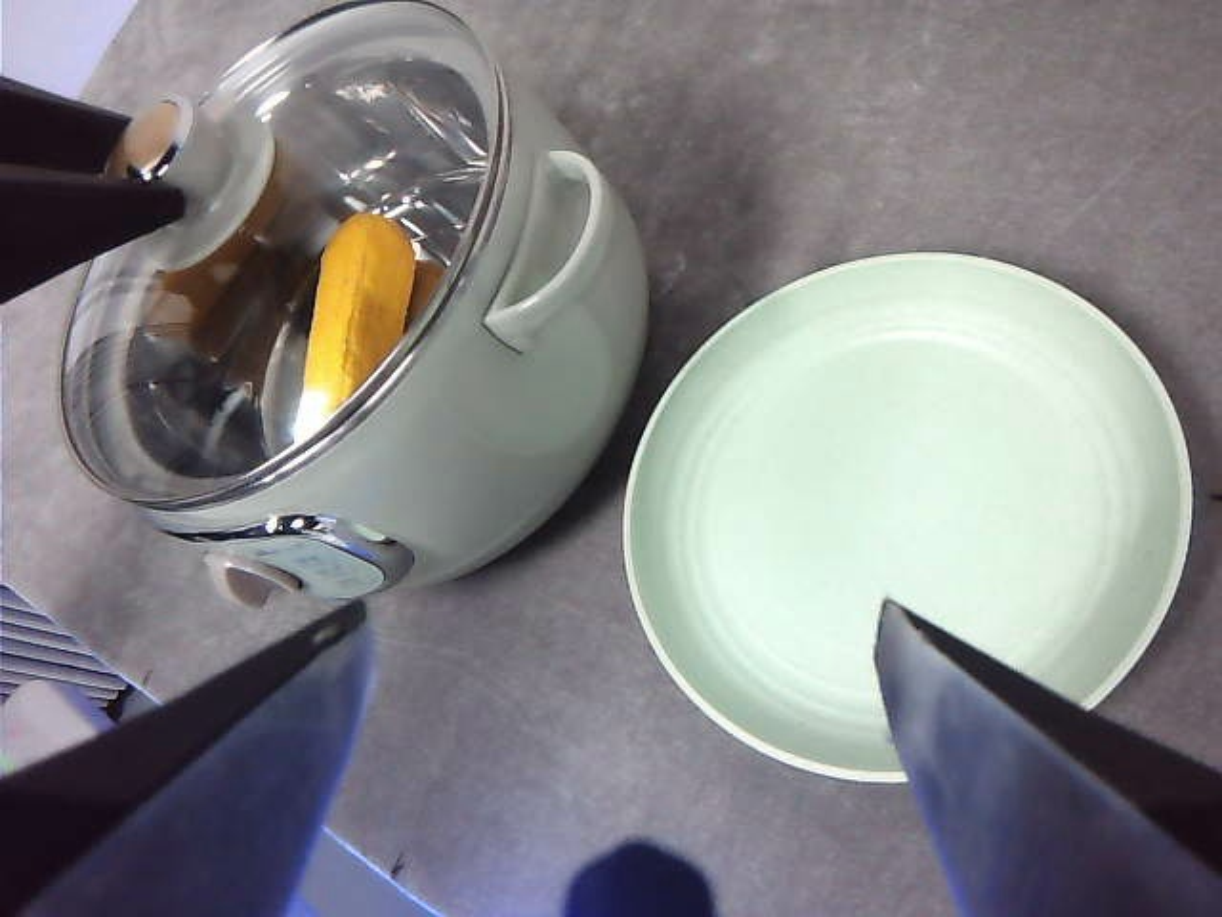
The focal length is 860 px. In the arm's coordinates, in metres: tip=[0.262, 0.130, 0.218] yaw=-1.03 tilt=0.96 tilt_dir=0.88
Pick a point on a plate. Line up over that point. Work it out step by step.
Plate: at (900, 497)
Going straight down, the gripper lands at: (857, 790)
Gap right in the picture ≈ 0.027 m
Gap up in the picture ≈ 0.106 m
Picture right, in the arm's axes = (cos(yaw), sin(yaw)) = (cos(-1.03), sin(-1.03)) = (0.515, -0.857)
Picture up, in the arm's axes = (-sin(yaw), cos(yaw)) = (0.857, 0.515)
Move = gap right * picture right + gap up * picture up = 0.027 * (0.515, -0.857) + 0.106 * (0.857, 0.515) = (0.105, 0.031) m
New position = tip + move = (0.262, 0.130) + (0.105, 0.031) = (0.367, 0.161) m
Length of the move = sqrt(0.105^2 + 0.031^2) = 0.109 m
Lined up already (within 0.02 m)? 0.109 >= 0.02, so no
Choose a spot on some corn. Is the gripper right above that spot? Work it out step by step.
Corn: at (358, 306)
Going straight down, the gripper lands at: (857, 790)
Gap right in the picture ≈ -0.192 m
Gap up in the picture ≈ 0.212 m
Picture right, in the arm's axes = (cos(yaw), sin(yaw)) = (cos(-1.03), sin(-1.03)) = (0.515, -0.857)
Picture up, in the arm's axes = (-sin(yaw), cos(yaw)) = (0.857, 0.515)
Move = gap right * picture right + gap up * picture up = -0.192 * (0.515, -0.857) + 0.212 * (0.857, 0.515) = (0.083, 0.274) m
New position = tip + move = (0.262, 0.130) + (0.083, 0.274) = (0.345, 0.404) m
Length of the move = sqrt(0.083^2 + 0.274^2) = 0.286 m
Lined up (within 0.02 m)? 0.286 >= 0.02, so no
